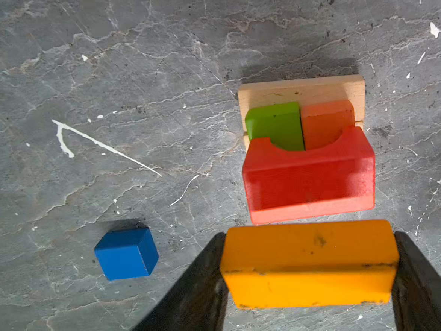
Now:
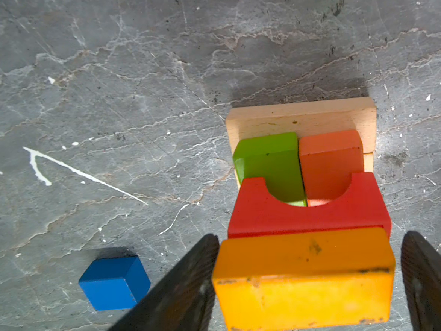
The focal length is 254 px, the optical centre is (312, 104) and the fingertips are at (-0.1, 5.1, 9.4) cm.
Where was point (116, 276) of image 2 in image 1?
[130, 243]
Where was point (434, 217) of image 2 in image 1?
[417, 186]
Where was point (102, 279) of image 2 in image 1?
[117, 247]
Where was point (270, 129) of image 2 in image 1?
[275, 99]
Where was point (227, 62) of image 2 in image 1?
[238, 43]
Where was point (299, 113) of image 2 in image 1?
[301, 85]
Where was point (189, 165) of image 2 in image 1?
[201, 137]
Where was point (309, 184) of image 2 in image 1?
[309, 141]
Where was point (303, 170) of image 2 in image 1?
[304, 130]
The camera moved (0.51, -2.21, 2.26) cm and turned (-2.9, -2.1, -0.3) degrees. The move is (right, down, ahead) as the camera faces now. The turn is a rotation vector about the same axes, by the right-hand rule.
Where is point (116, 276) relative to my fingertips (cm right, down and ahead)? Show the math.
Same point in image 1: (130, 243)
Lens distortion: small
Without the rotation = (130, 243) rotated by (2.9, 2.1, 0.3) degrees = (147, 223)
Parallax in y = 223 - 276 = -53 px
Pixels from centre = 223 - 104 = 119 px
Depth = (focal length * move down - pixels from centre * move ahead) / parallax = (254 * (-2.21) - 119 * 2.26) / (-53) = (-561.34 - 268.94) / (-53) = -830.28 / (-53) = 15.7 cm
Right of the camera ≈ -12.2 cm
Down from the camera ≈ 10.0 cm
Offset = (right, down, depth) - fingertips = (-12.2, 10.0, 15.7) - (-0.1, 5.1, 9.4) = (-12.1, 4.9, 6.3) cm
Is that point where the fingertips would close? no
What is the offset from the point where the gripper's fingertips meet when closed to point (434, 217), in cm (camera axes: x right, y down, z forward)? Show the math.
Same point in image 1: (417, 186)
Lens distortion: small
Without the rotation = (417, 186) rotated by (2.9, 2.1, 0.3) degrees = (426, 174)
Parallax in y = 174 - 217 = -43 px
Pixels from centre = 174 - 104 = 70 px
Depth = (focal length * move down - pixels from centre * move ahead) / parallax = (254 * (-2.21) - 70 * 2.26) / (-43) = (-561.34 - 158.2) / (-43) = -719.54 / (-43) = 16.7 cm
Right of the camera ≈ 8.0 cm
Down from the camera ≈ 7.0 cm
Offset = (right, down, depth) - fingertips = (8.0, 7.0, 16.7) - (-0.1, 5.1, 9.4) = (8.1, 1.9, 7.3) cm
Is that point where the fingertips would close? no
